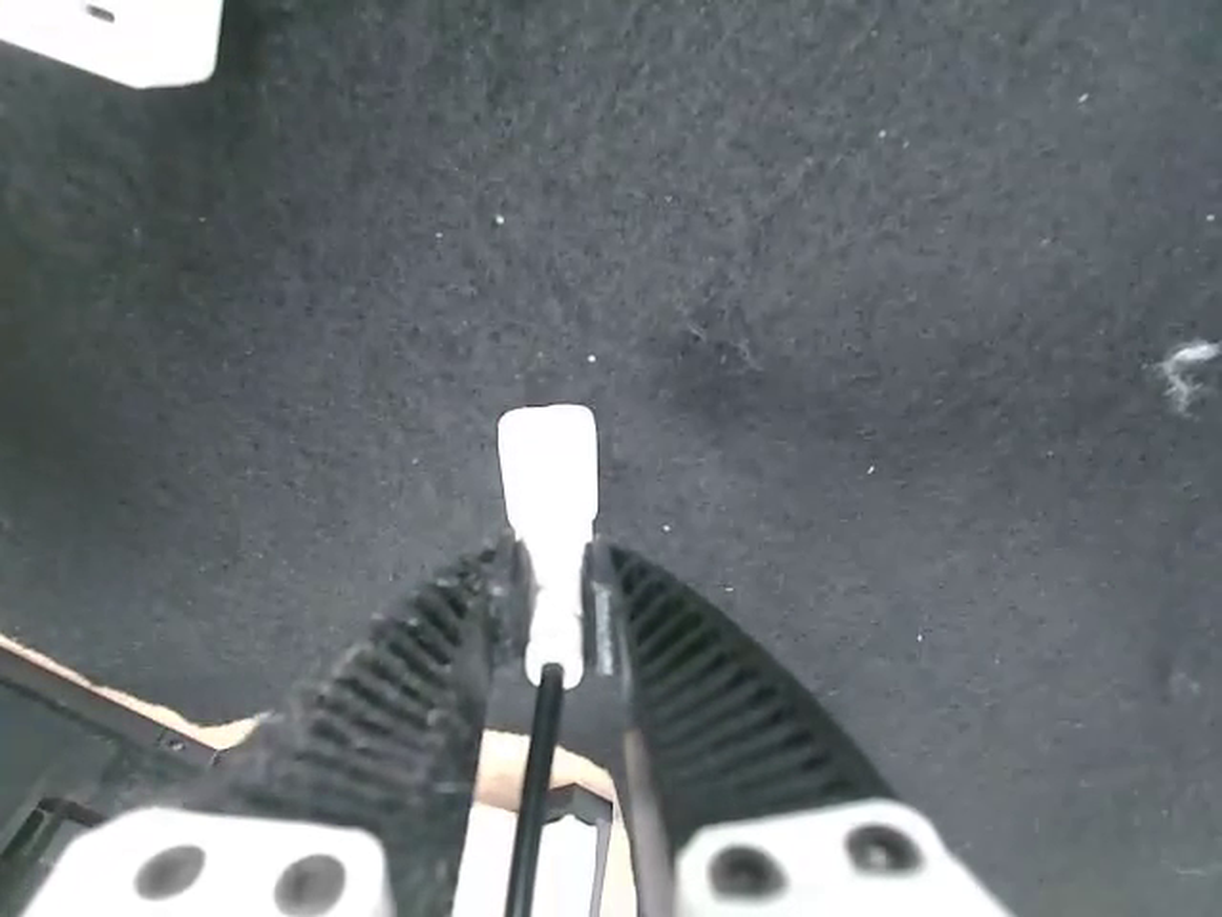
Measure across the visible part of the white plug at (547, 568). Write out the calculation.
Real span: about 3.8 cm
Edges: (547, 407), (547, 663)
Apparent span = 663 - 407 = 256 px
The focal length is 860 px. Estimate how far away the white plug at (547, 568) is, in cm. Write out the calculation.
Depth = focal length * real span / apparent span = 860 * 3.8 / 256 = 12.8 cm
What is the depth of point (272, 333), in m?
0.17
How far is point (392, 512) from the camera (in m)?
0.19
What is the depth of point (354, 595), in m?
0.20
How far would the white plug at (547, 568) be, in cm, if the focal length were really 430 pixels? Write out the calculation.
Depth = focal length * real span / apparent span = 430 * 3.8 / 256 = 6.4 cm
